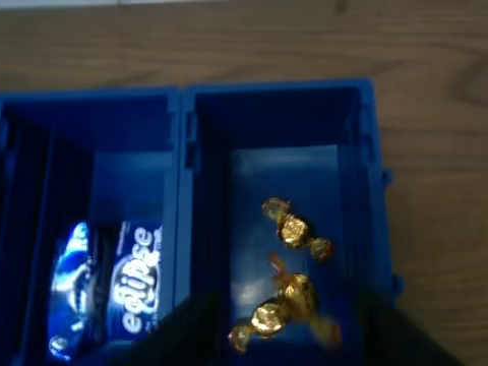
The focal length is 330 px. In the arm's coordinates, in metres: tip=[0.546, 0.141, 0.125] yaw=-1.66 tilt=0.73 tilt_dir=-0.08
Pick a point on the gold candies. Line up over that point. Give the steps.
Gold candies: at (293, 233)
Where the gripper would land: (293, 276)
Error right in the picture ≈ -0.001 m
Error up in the picture ≈ 0.028 m
Picture right, in the arm's axes = (cos(yaw), sin(yaw)) = (cos(-1.66), sin(-1.66)) = (-0.089, -0.996)
Picture up, in the arm's axes = (-sin(yaw), cos(yaw)) = (0.996, -0.089)
Move = error right × picture right + error up × picture up = -0.001 × (-0.089, -0.996) + 0.028 × (0.996, -0.089) = (0.028, -0.001) m
Target = tip + move = (0.546, 0.141) + (0.028, -0.001) = (0.574, 0.140) m
Length of the move = √(0.028² + (-0.001)²) = 0.028 m
Lined up before the move (within 0.02 m)? 0.028 ≥ 0.02, so no
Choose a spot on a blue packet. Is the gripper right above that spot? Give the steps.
Blue packet: at (121, 280)
Where the gripper would land: (293, 276)
Error right in the picture ≈ -0.102 m
Error up in the picture ≈ -0.005 m
Picture right, in the arm's axes = (cos(yaw), sin(yaw)) = (cos(-1.66), sin(-1.66)) = (-0.089, -0.996)
Picture up, in the arm's axes = (-sin(yaw), cos(yaw)) = (0.996, -0.089)
Move = error right × picture right + error up × picture up = -0.102 × (-0.089, -0.996) + (-0.005) × (0.996, -0.089) = (0.004, 0.102) m
Target = tip + move = (0.546, 0.141) + (0.004, 0.102) = (0.550, 0.243) m
Length of the move = √(0.004² + 0.102²) = 0.102 m
Lined up (within 0.02 m)? 0.102 ≥ 0.02, so no
